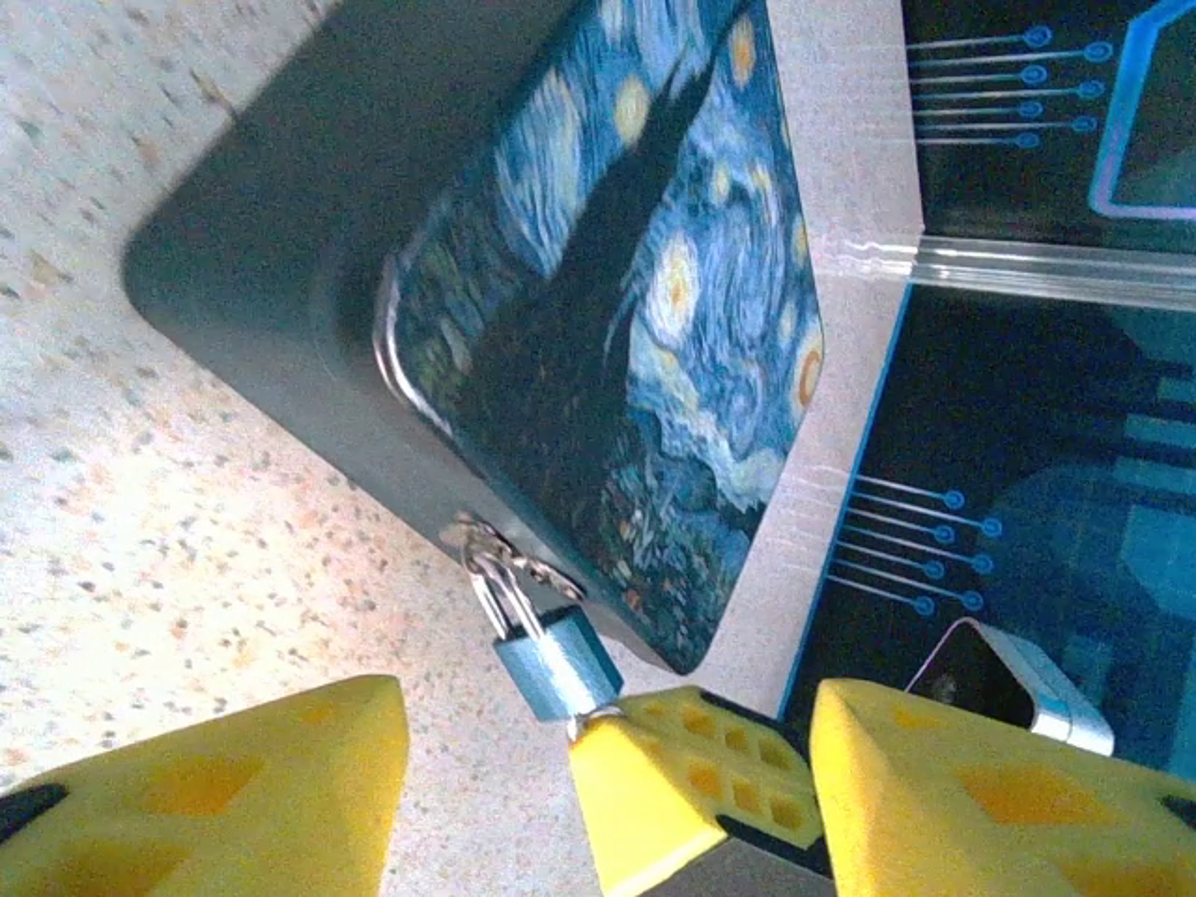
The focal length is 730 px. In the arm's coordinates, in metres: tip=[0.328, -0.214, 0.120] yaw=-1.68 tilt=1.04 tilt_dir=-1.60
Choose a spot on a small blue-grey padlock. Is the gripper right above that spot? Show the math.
Small blue-grey padlock: pixel (555, 658)
Spot straight below the gripper: (145, 511)
Error right in the picture ≈ 0.049 m
Error up in the picture ≈ -0.043 m
Picture right, in the arm's axes = (cos(yaw), sin(yaw)) = (cos(-1.68), sin(-1.68)) = (-0.109, -0.994)
Picture up, in the arm's axes = (-sin(yaw), cos(yaw)) = (0.994, -0.109)
Move = error right × picture right + error up × picture up = 0.049 × (-0.109, -0.994) + (-0.043) × (0.994, -0.109) = (-0.048, -0.044) m
New position = tip + move = (0.328, -0.214) + (-0.048, -0.044) = (0.280, -0.258) m
Distance to move = √((-0.048)² + (-0.044)²) = 0.065 m
Lined up (within 0.02 m)? 0.065 ≥ 0.02, so no
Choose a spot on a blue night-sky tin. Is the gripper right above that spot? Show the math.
Blue night-sky tin: pixel (617, 281)
Spot straight below the gripper: (145, 511)
Error right in the picture ≈ 0.056 m
Error up in the picture ≈ 0.043 m
Picture right, in the arm's axes = (cos(yaw), sin(yaw)) = (cos(-1.68), sin(-1.68)) = (-0.109, -0.994)
Picture up, in the arm's axes = (-sin(yaw), cos(yaw)) = (0.994, -0.109)
Move = error right × picture right + error up × picture up = 0.056 × (-0.109, -0.994) + 0.043 × (0.994, -0.109) = (0.037, -0.060) m
New position = tip + move = (0.328, -0.214) + (0.037, -0.060) = (0.365, -0.274) m
Distance to move = √(0.037² + (-0.060)²) = 0.070 m
Lined up (within 0.02 m)? 0.070 ≥ 0.02, so no
